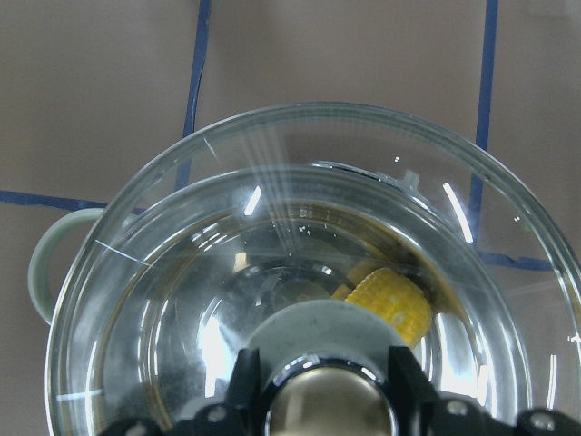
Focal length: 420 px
Prompt: Find the depth of the yellow corn cob at [386, 292].
Response: Approx. 25.5cm.

Prompt: Need to know: does aligning with the pot handle require a leftward move of the jaws?
Response: Yes.

Prompt: What direction, left or right, puts the gripper in line with the yellow corn cob at [386, 292]?
Response: Right.

Prompt: What is the forward (approach-axis) distance from the jaw tips to the lid?
Response: Approx. 8.0cm.

Prompt: Along the approach axis only, how far from the fingertips to the pot handle?
Response: Approx. 6.4cm.

Prompt: how far should the hand go to the side and up or down to be in front of the lid
Response: 1.9cm to the left, 5.4cm up.

